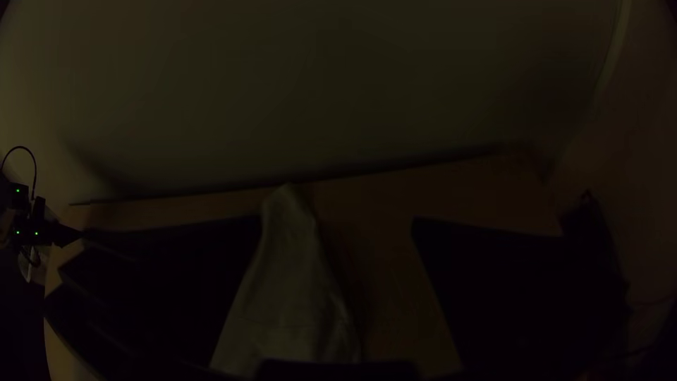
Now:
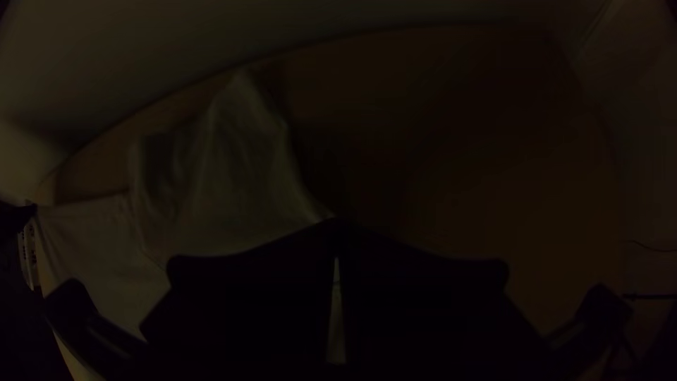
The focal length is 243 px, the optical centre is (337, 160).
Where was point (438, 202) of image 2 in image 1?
[419, 285]
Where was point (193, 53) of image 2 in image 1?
[261, 164]
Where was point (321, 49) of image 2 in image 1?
[354, 182]
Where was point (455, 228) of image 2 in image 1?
[429, 301]
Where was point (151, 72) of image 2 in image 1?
[224, 167]
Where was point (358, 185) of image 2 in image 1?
[370, 273]
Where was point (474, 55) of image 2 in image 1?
[458, 187]
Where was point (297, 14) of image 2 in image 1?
[340, 152]
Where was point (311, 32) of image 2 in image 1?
[347, 165]
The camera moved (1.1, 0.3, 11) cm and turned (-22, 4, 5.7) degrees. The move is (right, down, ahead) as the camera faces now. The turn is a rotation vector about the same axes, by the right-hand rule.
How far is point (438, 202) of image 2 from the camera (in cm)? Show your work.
Same point in image 1: (419, 285)
Lens distortion: too large to triangulate
Depth by eye ≈ 14.9 cm
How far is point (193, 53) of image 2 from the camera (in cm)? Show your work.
Same point in image 1: (261, 164)
Lens distortion: too large to triangulate
Depth by eye ≈ 20.2 cm
